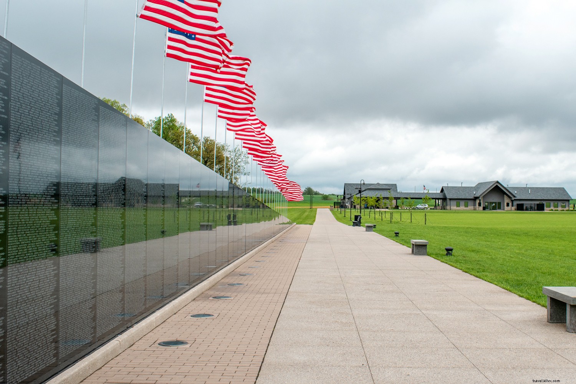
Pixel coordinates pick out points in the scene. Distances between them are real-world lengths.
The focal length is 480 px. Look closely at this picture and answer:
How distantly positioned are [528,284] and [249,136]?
537 inches

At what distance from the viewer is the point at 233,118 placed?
15.4m

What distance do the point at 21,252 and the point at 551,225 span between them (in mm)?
46624

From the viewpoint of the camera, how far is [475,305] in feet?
29.9

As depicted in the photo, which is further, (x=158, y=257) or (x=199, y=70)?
(x=199, y=70)

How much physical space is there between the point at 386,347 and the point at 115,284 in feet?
11.8

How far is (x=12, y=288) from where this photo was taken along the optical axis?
12.7 feet

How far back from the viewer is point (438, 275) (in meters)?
13.1

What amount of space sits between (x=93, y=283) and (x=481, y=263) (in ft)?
44.2

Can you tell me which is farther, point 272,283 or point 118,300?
point 272,283

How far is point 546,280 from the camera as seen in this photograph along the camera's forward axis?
12352 millimetres

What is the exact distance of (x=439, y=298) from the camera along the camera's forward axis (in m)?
9.90

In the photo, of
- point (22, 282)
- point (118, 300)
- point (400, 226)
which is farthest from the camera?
point (400, 226)

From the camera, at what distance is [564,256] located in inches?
732

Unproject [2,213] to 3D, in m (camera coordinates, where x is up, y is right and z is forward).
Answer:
(-0.17, -2.17, 3.69)

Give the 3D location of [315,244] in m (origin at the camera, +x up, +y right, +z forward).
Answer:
(-2.66, 1.38, 24.72)

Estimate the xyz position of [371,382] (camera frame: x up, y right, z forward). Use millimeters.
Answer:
(-1998, 873, 5082)

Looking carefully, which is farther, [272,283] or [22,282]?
[272,283]

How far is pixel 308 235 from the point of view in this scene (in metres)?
31.7

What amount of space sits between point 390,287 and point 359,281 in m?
1.09

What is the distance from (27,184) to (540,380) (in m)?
5.36

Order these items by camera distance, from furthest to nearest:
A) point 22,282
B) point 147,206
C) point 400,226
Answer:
1. point 400,226
2. point 147,206
3. point 22,282

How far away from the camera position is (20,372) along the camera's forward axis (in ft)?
13.3
